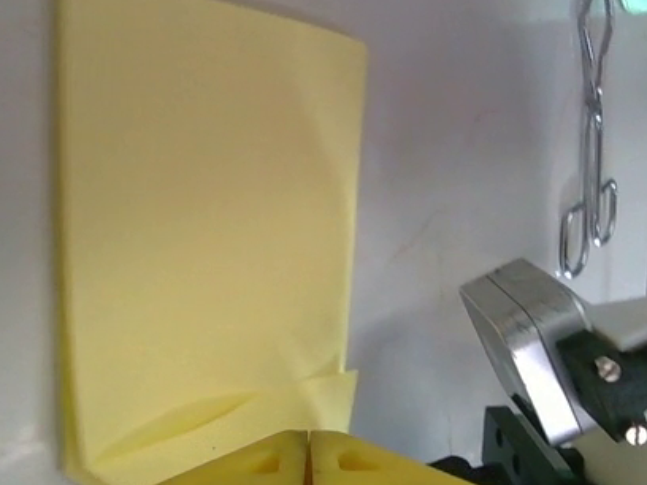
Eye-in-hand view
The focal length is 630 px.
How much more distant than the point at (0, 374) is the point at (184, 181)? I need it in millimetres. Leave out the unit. 30
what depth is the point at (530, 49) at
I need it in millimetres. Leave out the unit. 310
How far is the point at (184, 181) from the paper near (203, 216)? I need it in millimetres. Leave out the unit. 11
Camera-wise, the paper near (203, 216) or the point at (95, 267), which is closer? point at (95, 267)
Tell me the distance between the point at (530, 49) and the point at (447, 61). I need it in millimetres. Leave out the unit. 91
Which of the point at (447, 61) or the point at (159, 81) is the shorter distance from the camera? point at (159, 81)
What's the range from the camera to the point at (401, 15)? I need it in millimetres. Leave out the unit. 212
